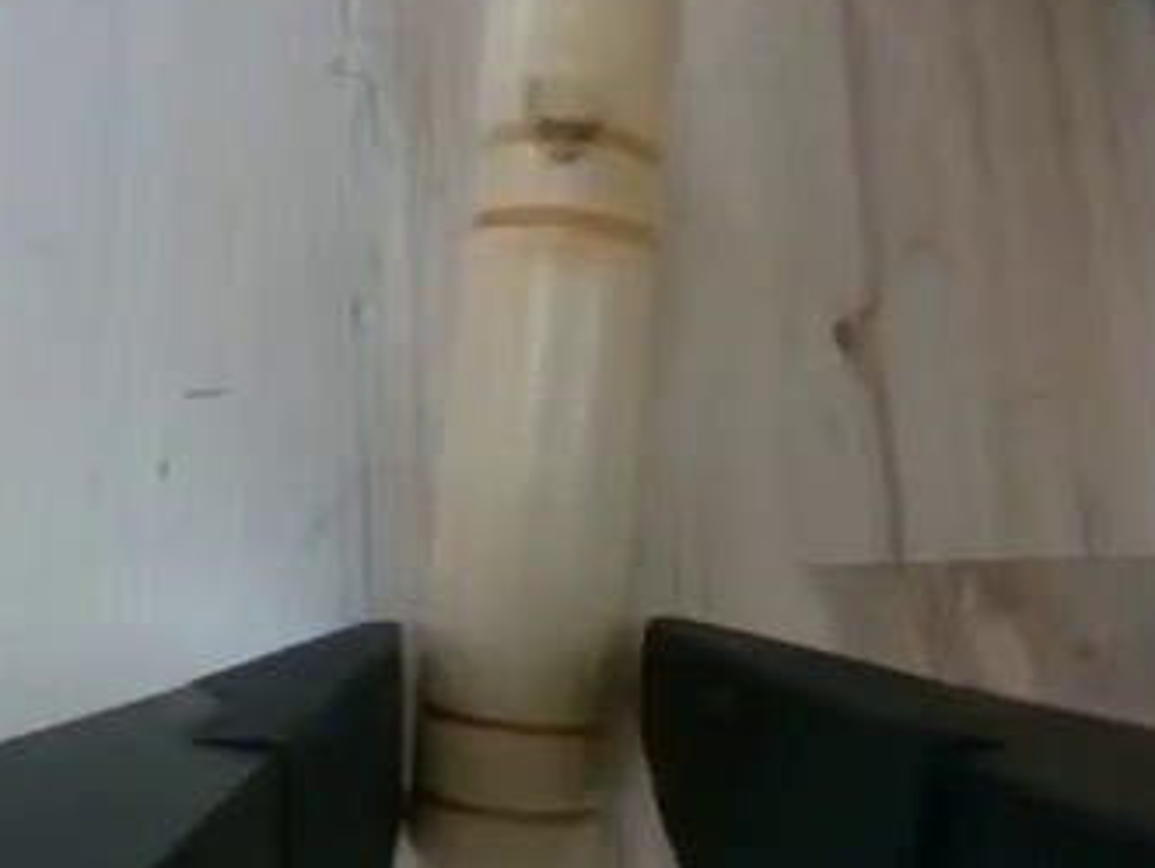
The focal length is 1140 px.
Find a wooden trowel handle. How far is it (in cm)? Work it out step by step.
Position in the image: (537, 439)
Endpoints: (442, 450), (637, 471)
Size in the image = √((637 - 442)² + (471 - 450)²) = 196 px
True size ≈ 1.8 cm
Distance from the camera = focal length · true size / size in the image = 1140 · 1.8 / 196 = 10.5 cm
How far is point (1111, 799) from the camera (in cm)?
5.2
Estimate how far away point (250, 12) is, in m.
0.13
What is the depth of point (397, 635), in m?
0.10
